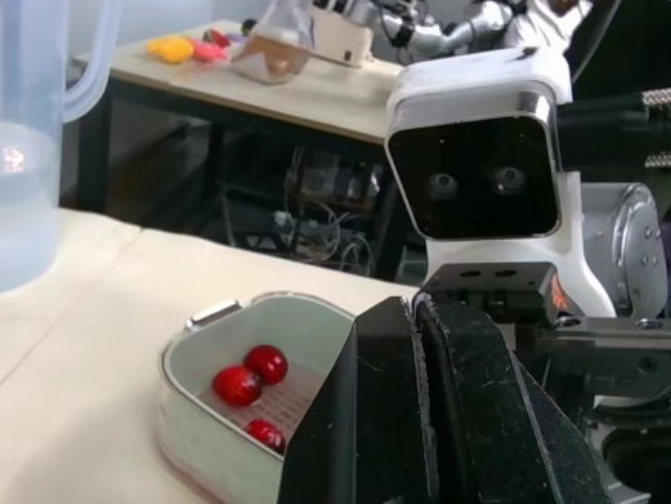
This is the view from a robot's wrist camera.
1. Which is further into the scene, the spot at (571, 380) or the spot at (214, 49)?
spot at (214, 49)
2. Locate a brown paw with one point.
Not in frame
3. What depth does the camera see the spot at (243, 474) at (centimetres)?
32.0
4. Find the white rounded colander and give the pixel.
(197, 431)
